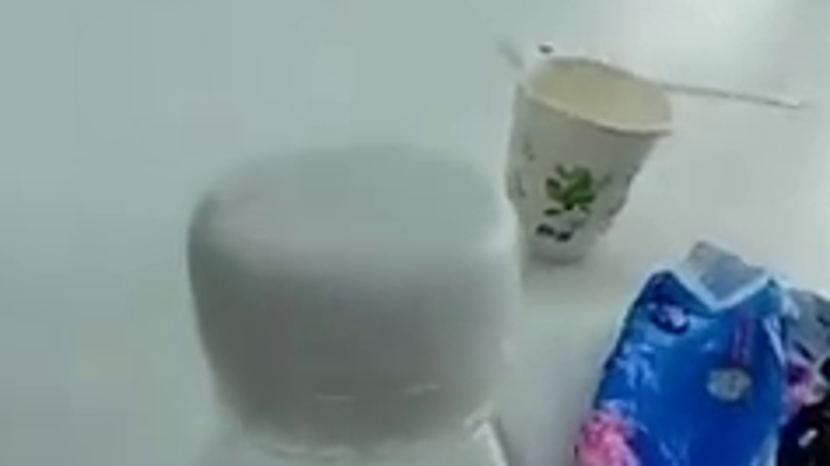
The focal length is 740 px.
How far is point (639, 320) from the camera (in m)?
0.289
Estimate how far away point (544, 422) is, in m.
0.276
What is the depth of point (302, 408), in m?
0.065
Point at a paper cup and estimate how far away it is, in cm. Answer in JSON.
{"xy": [572, 127], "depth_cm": 28.8}
